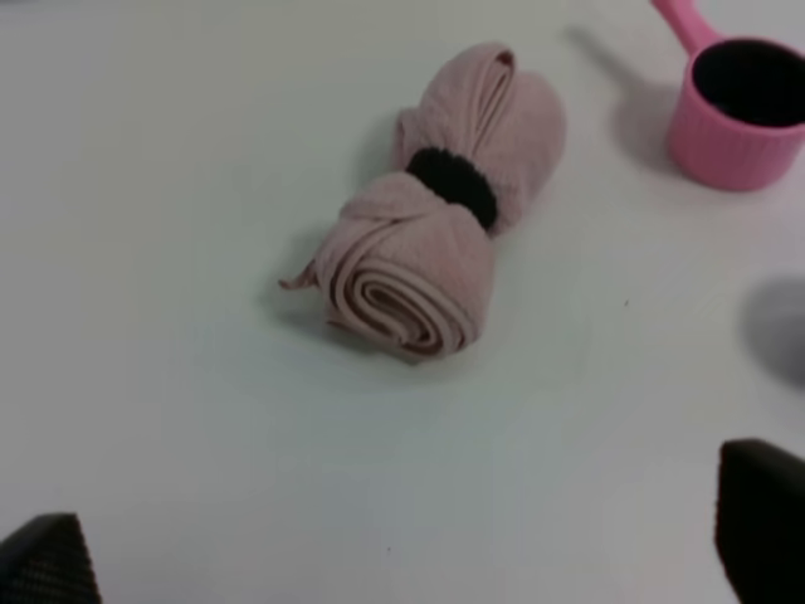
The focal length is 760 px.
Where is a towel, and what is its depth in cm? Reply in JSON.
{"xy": [428, 214], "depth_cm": 41.5}
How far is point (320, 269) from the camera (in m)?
0.42
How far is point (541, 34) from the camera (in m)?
0.61
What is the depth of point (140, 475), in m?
0.41
